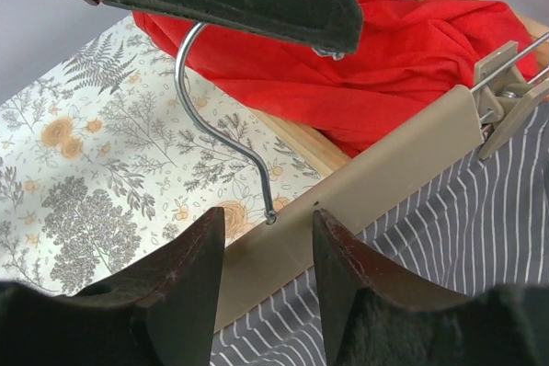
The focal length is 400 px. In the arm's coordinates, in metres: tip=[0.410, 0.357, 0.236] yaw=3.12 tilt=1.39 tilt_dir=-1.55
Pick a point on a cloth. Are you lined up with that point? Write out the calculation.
Cloth: at (353, 96)
Where the gripper would land if lowered vertically: (268, 218)
Offset right in the picture ≈ 0.042 m
Offset up in the picture ≈ 0.182 m
Picture right, in the arm's axes = (cos(yaw), sin(yaw)) = (cos(3.12), sin(3.12)) = (-1.000, 0.022)
Picture up, in the arm's axes = (-sin(yaw), cos(yaw)) = (-0.022, -1.000)
Move = offset right × picture right + offset up × picture up = 0.042 × (-1.000, 0.022) + 0.182 × (-0.022, -1.000) = (-0.046, -0.181) m
New position = tip + move = (0.410, 0.357) + (-0.046, -0.181) = (0.364, 0.176) m
Distance to move = √((-0.046)² + (-0.181)²) = 0.187 m
Lined up (within 0.02 m)? 0.187 ≥ 0.02, so no
